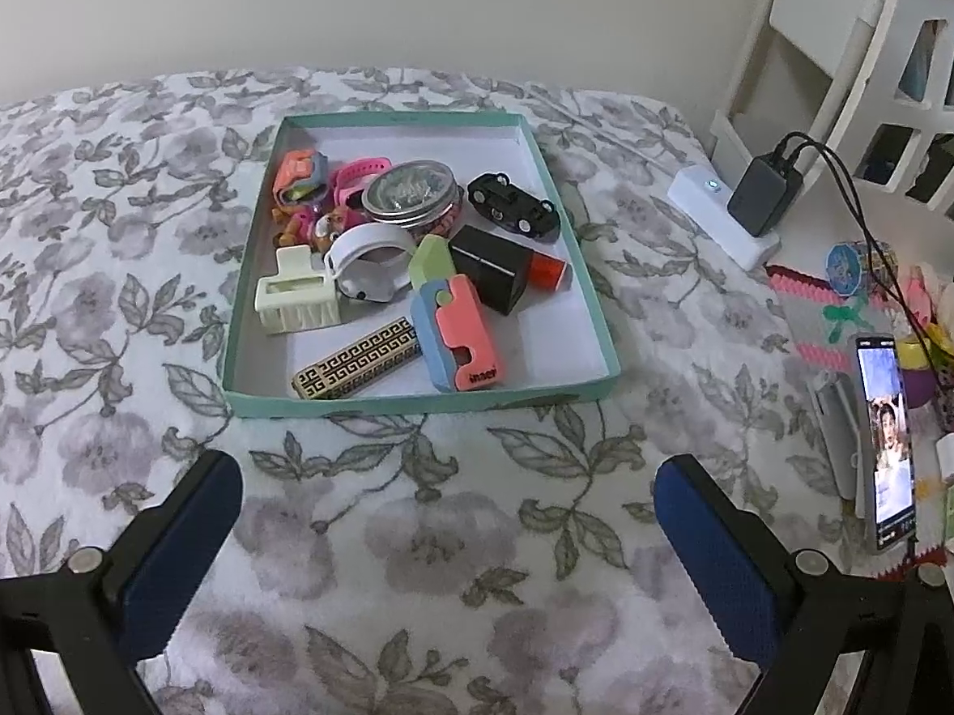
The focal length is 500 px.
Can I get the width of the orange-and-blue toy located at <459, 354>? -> 0.040 m
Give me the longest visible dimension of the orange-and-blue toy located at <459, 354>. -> 0.071 m
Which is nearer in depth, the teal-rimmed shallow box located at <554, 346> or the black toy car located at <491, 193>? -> the teal-rimmed shallow box
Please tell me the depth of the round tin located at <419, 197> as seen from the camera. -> 0.354 m
